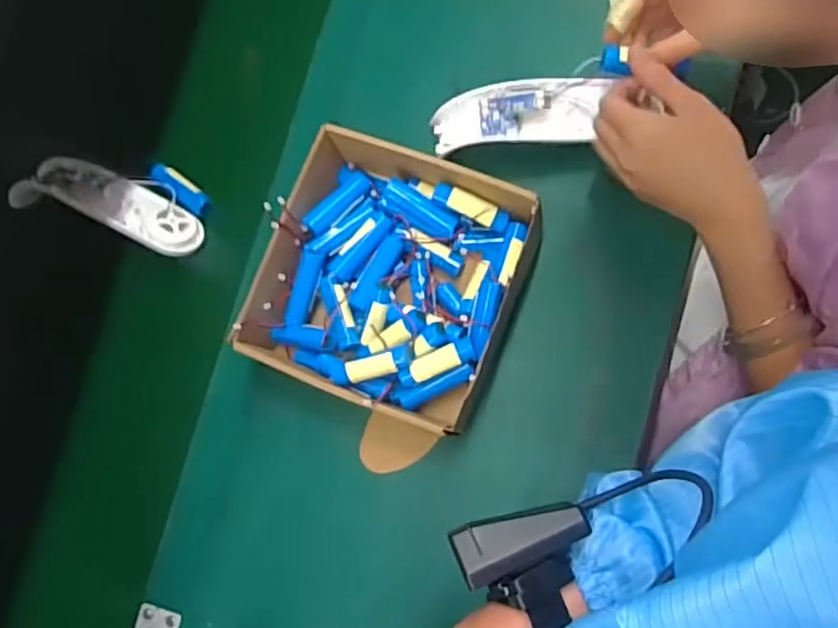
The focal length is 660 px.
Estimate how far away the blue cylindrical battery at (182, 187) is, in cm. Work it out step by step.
Opposite edges: (151, 168), (208, 210)
True size ≈ 6.4 cm
Apparent size = √((208 − 151)² + (210 − 168)²) = 71 px
Distance = focal length × true size ÷ apparent size = 660 × 6.4 ÷ 71 = 59.5 cm
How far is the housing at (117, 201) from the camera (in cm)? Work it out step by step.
Opposite edges: (14, 182), (203, 242)
True size ≈ 17.8 cm
Apparent size = √((203 − 14)² + (242 − 182)²) = 198 px
Distance = focal length × true size ÷ apparent size = 660 × 17.8 ÷ 198 = 59.3 cm
